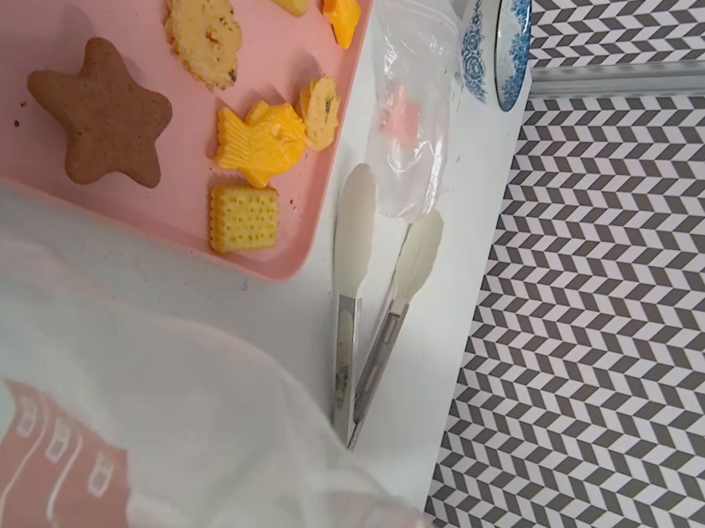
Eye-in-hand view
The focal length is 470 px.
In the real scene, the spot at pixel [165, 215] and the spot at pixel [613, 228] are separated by 67.2cm, point to point.
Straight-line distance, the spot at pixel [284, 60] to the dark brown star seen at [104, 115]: 14.0cm.
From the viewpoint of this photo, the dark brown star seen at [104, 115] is 18.5cm away.
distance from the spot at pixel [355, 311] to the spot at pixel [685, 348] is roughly 48.8cm
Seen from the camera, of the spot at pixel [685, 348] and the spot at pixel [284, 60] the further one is the spot at pixel [685, 348].
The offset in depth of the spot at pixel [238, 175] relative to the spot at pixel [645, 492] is -35.5cm.
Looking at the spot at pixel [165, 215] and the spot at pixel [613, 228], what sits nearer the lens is the spot at pixel [165, 215].
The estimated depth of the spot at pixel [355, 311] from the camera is 42.4cm.
